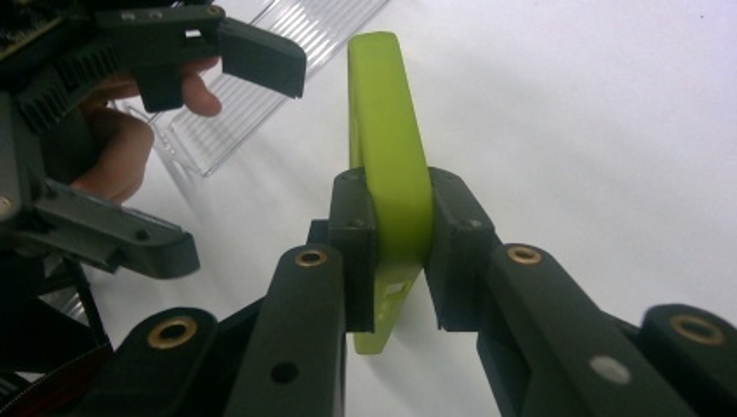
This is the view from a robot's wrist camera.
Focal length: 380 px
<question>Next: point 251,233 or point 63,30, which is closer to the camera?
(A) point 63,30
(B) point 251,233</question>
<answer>A</answer>
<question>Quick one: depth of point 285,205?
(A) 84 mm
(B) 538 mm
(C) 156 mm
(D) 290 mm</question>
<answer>D</answer>
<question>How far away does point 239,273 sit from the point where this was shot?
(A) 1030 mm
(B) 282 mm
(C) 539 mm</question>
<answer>B</answer>
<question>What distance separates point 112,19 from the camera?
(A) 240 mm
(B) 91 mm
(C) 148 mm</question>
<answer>C</answer>
